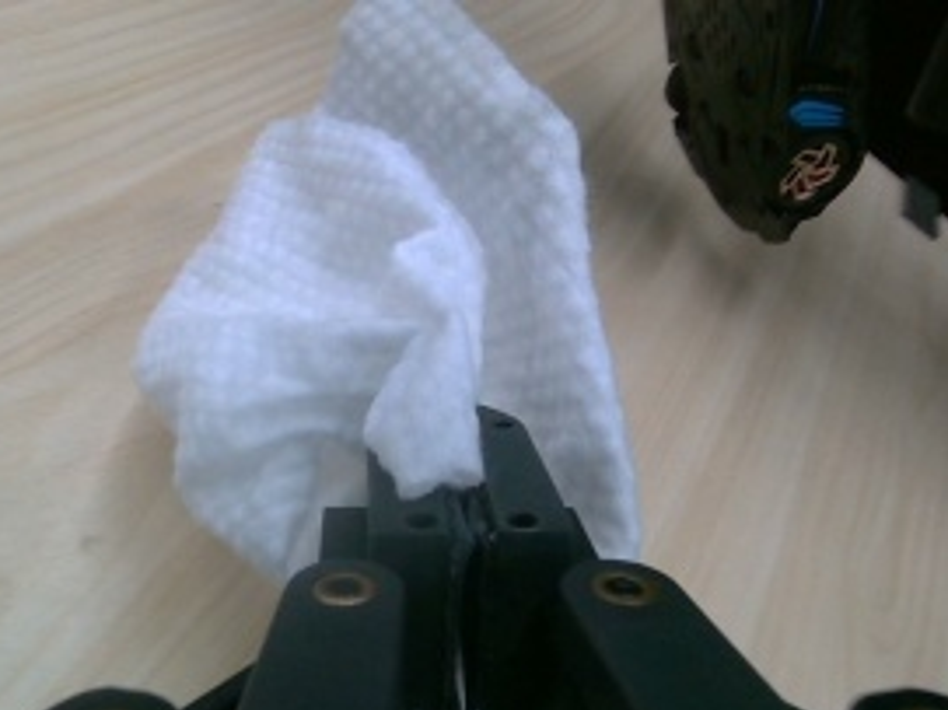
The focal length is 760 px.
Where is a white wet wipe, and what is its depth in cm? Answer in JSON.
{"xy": [397, 334], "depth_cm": 10.5}
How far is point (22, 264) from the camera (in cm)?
15.5
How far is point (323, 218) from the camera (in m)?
0.129
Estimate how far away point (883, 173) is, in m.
0.387
